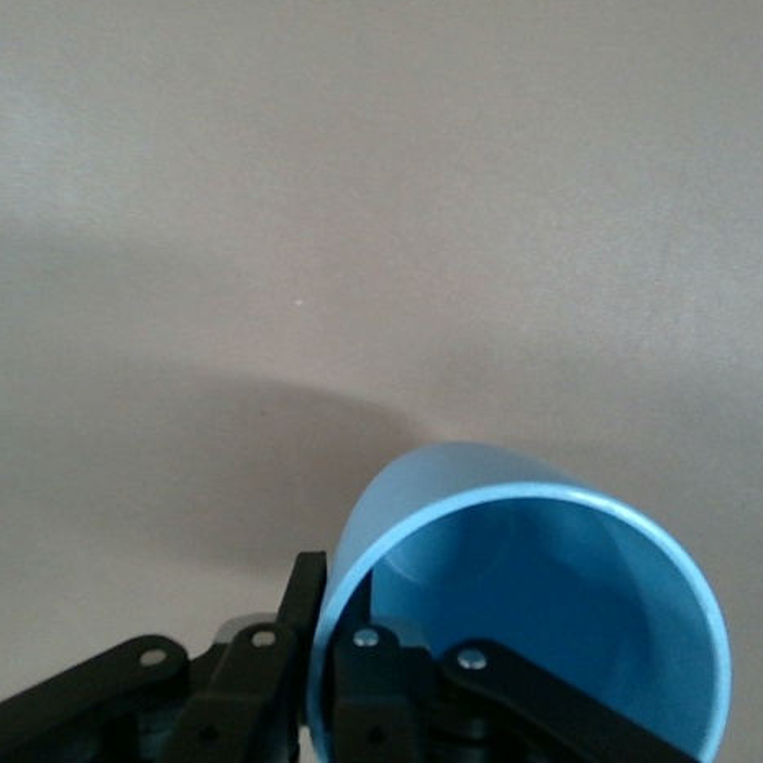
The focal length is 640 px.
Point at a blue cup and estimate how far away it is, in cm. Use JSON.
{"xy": [481, 542], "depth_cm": 22.1}
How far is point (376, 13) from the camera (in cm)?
21.8
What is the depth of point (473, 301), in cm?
23.3
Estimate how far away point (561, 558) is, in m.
0.186
